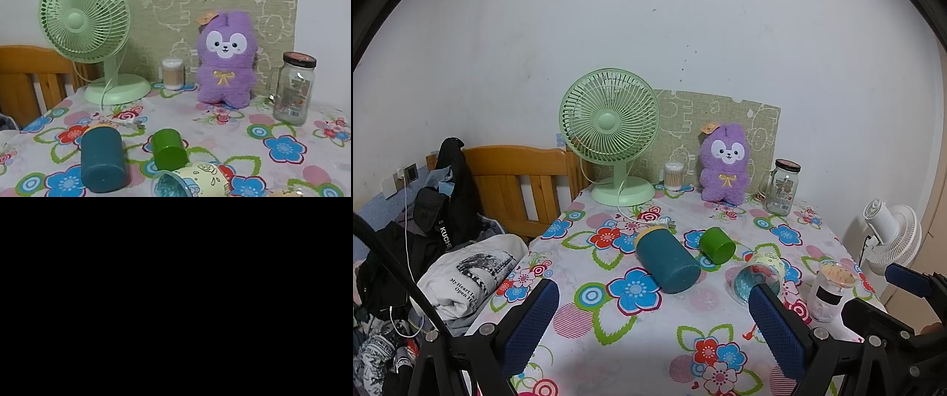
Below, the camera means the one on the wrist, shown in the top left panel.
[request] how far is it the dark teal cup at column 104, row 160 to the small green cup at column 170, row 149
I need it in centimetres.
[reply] 9.5 cm
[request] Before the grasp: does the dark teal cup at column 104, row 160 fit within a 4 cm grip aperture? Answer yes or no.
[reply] no
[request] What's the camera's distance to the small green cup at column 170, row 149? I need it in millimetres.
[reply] 368 mm
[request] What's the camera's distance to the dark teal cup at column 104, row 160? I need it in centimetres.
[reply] 33.7 cm
